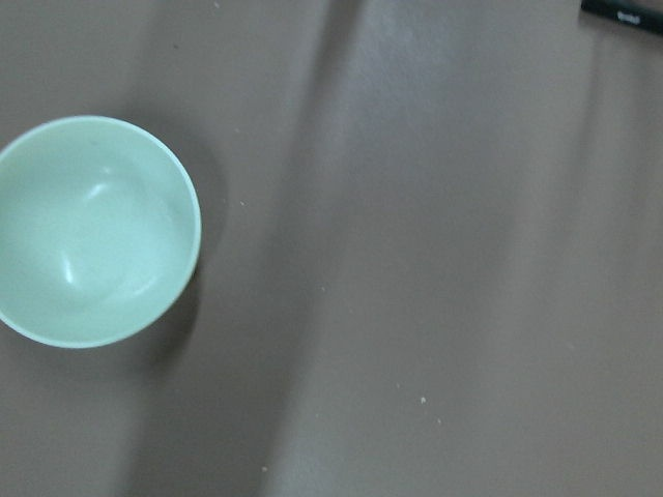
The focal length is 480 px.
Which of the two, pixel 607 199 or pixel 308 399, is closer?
pixel 308 399

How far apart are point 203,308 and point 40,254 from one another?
0.111 metres

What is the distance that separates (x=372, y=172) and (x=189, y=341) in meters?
0.173

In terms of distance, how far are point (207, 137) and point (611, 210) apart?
29.4cm

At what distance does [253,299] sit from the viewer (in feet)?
1.080

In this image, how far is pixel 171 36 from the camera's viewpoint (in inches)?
13.74

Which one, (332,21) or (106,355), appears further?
(332,21)

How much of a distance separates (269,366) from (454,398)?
127 millimetres

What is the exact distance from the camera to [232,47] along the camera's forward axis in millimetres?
350

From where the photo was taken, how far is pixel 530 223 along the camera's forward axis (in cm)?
34.1

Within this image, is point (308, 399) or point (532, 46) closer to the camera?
point (308, 399)

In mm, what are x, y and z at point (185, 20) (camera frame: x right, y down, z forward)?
(-108, -166, 351)

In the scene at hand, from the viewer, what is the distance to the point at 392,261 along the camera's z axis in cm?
33.5

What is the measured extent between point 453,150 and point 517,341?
0.141 meters

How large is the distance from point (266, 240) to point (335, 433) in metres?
0.138

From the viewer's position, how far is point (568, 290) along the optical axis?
0.336 metres

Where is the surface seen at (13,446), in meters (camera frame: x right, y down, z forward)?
(-0.209, 0.131, 0.313)

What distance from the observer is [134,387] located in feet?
1.049

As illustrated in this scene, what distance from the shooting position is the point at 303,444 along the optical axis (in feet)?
1.046

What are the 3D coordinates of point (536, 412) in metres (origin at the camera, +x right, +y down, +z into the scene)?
(0.138, 0.113, 0.326)

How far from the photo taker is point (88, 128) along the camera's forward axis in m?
0.292
